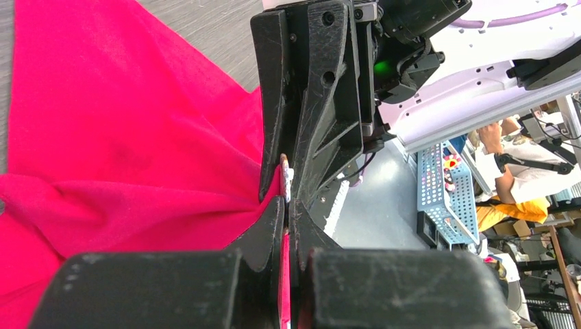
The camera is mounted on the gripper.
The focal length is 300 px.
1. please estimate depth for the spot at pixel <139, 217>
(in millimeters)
310mm
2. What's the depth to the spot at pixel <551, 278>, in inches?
104.3in
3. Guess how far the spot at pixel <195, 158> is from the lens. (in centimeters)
40.7cm
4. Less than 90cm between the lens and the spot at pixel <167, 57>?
yes
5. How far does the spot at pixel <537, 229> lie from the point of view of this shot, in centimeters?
331.9cm
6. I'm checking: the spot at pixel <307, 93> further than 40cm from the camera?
no
